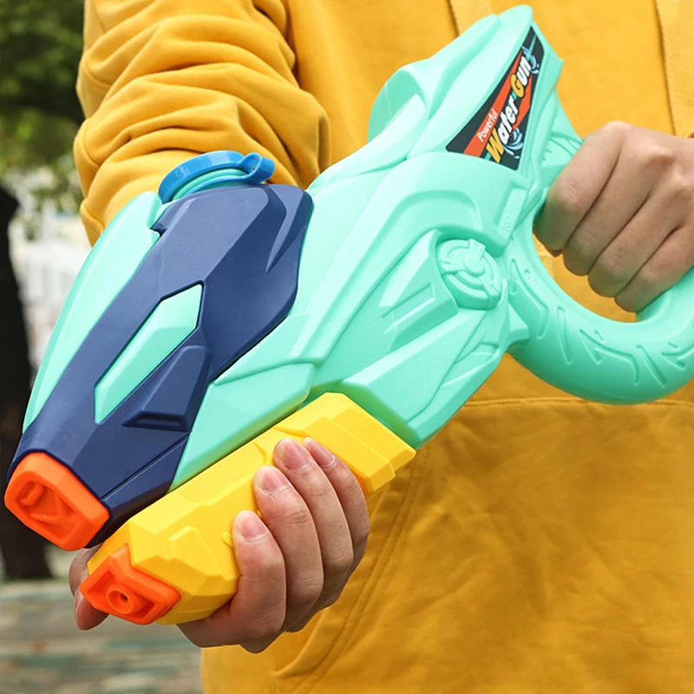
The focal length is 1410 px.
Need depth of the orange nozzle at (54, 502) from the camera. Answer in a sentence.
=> That's 535 millimetres.
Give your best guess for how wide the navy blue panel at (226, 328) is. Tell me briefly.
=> Close to 62 millimetres.
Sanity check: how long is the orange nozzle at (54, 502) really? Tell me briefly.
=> close to 39 millimetres
